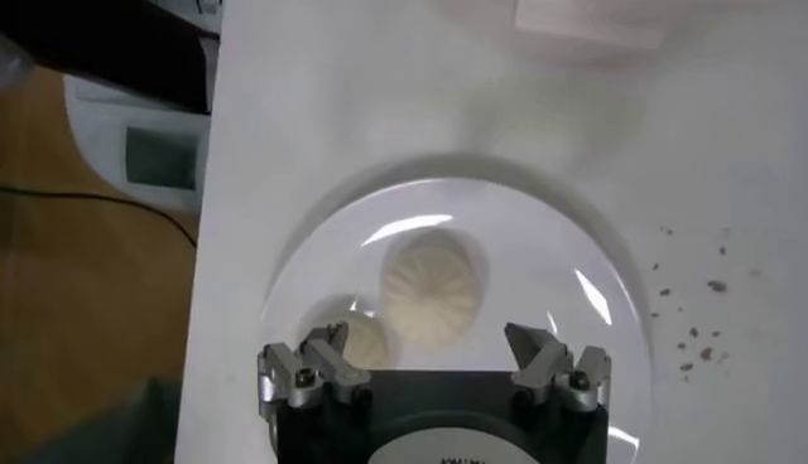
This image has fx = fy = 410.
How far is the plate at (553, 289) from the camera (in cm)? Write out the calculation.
Actual span ≈ 29.1 cm
Opposite edges: (308, 235), (649, 357)
Span in the image = √((649 - 308)² + (357 - 235)²) = 362 px
Distance from the camera = focal length · actual span / span in the image = 410 · 29.1 / 362 = 33.0 cm
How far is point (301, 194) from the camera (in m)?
0.362
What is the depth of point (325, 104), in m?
0.359
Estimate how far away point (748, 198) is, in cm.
33.4
